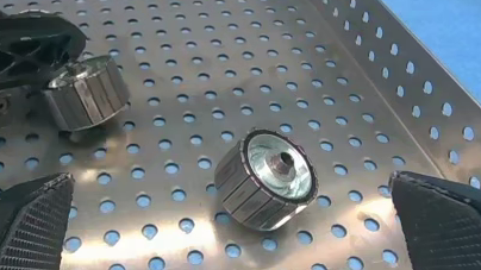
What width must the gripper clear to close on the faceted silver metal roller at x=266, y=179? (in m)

0.043 meters

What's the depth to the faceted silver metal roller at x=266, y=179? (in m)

0.197 meters

